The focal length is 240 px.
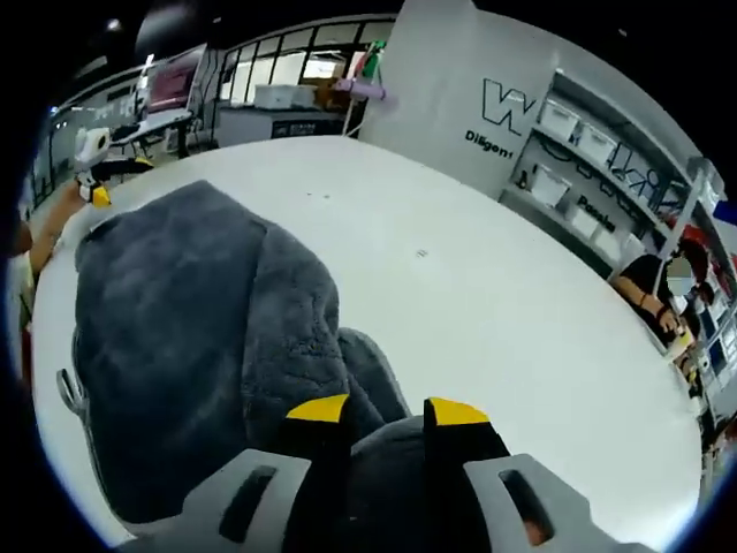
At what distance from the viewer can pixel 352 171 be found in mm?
561

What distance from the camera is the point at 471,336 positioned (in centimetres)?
25.5

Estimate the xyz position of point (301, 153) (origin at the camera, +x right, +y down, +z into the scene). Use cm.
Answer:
(-23.5, -38.7, 60.0)

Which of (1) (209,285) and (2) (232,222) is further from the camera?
(2) (232,222)

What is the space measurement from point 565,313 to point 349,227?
1.348 feet

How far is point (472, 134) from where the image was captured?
6.524 feet

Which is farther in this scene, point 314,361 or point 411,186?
point 411,186

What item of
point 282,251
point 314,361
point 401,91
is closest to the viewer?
point 314,361

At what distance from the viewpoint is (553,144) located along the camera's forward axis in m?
1.58

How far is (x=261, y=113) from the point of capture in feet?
5.22

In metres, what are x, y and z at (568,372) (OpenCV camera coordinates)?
(0.257, 0.117, 0.249)

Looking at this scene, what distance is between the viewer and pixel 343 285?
10.33 inches

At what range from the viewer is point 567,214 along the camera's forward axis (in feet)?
5.29

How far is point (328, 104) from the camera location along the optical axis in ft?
6.95

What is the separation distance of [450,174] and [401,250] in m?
2.41

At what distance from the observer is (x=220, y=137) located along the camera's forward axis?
2060 millimetres

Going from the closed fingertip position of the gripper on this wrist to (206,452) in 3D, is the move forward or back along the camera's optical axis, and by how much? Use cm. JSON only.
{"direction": "back", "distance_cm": 2.2}

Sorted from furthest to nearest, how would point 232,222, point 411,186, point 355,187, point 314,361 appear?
point 411,186 → point 355,187 → point 232,222 → point 314,361

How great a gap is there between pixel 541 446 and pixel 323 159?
74.1cm

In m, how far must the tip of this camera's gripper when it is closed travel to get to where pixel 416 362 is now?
0.09

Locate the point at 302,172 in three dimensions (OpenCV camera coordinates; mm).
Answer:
(-181, -261, 486)

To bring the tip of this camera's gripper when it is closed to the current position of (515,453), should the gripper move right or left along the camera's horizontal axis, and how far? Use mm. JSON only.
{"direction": "right", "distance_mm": 110}

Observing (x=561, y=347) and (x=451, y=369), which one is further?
(x=561, y=347)

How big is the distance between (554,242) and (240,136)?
9.289 ft

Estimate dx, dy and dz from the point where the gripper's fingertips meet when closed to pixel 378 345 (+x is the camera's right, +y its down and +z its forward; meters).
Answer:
(-0.015, -0.003, 0.089)

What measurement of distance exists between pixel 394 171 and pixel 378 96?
6.147 feet

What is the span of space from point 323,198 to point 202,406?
0.37 m
